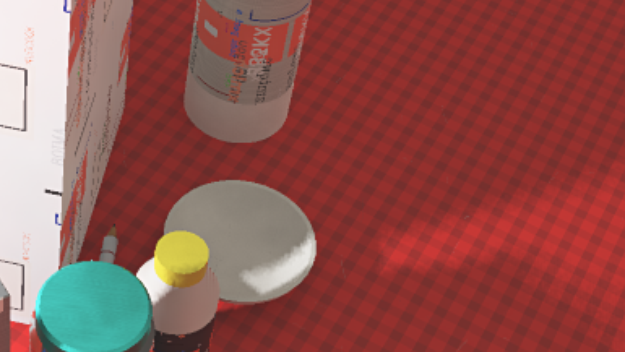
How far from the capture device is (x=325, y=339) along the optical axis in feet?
2.95

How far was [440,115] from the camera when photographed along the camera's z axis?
3.431 feet

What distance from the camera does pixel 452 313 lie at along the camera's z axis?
929 mm

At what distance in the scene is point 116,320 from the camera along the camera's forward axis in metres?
0.71

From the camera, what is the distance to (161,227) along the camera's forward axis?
0.94 m

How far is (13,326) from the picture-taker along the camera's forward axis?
2.844 ft

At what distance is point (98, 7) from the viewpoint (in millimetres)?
761
